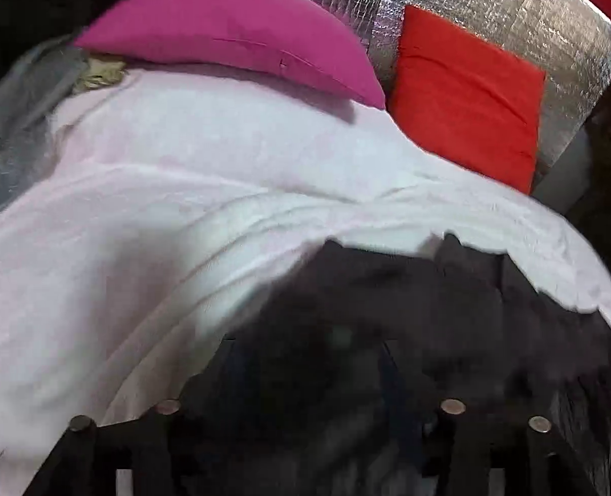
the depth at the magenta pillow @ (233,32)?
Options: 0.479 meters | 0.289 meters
0.289 meters
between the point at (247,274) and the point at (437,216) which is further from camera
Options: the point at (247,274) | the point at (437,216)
the point at (437,216)
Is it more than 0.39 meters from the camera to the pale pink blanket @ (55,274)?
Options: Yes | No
No
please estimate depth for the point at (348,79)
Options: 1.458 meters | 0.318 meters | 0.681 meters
0.318 meters
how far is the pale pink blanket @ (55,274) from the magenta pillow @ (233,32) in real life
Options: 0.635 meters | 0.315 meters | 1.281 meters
0.315 meters
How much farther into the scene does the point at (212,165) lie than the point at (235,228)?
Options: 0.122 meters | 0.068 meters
0.068 meters
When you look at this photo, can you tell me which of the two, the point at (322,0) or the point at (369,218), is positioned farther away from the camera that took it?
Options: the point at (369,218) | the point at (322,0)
the point at (322,0)
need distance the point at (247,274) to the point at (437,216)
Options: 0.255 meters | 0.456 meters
0.255 meters
